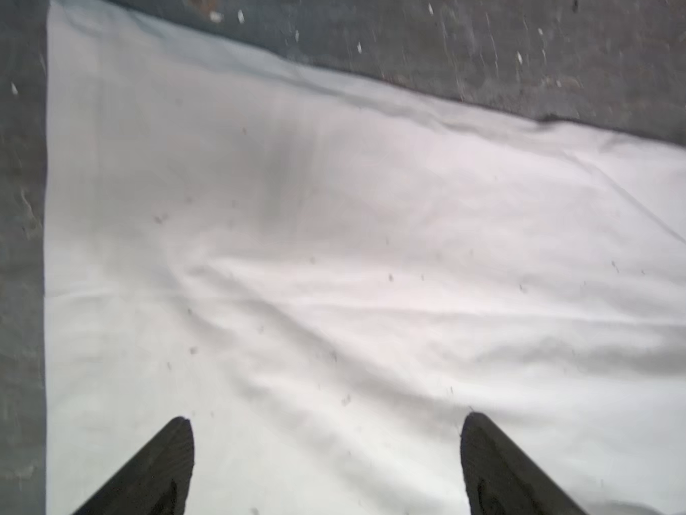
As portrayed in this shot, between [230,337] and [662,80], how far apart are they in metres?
0.37

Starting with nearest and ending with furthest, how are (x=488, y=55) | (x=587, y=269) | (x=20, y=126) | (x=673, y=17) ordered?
1. (x=20, y=126)
2. (x=488, y=55)
3. (x=587, y=269)
4. (x=673, y=17)

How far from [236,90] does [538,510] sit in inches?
8.14

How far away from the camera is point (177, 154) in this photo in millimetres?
182

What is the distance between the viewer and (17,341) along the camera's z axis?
0.16 metres

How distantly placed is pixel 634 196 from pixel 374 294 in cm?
21.9

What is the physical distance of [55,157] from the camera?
16.7 centimetres

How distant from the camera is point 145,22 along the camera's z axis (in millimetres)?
177

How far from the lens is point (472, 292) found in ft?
0.75

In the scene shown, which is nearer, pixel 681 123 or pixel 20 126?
pixel 20 126

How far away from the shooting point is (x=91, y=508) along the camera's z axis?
61 mm

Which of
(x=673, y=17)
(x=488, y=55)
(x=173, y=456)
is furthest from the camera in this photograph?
(x=673, y=17)

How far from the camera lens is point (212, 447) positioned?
18.8cm

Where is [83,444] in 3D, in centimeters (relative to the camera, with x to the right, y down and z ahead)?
(-13.6, 9.1, 17.3)

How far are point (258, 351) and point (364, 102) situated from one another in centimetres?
15.5

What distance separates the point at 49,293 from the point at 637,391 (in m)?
0.39

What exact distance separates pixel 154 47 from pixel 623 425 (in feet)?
1.29

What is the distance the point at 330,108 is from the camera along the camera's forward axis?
20.5 cm

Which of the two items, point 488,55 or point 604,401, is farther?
point 604,401

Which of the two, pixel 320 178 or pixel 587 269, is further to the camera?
pixel 587 269

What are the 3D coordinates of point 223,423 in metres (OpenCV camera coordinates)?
(-0.067, 0.087, 0.189)

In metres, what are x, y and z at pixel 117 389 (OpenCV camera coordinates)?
(-0.120, 0.065, 0.176)

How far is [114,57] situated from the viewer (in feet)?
0.57
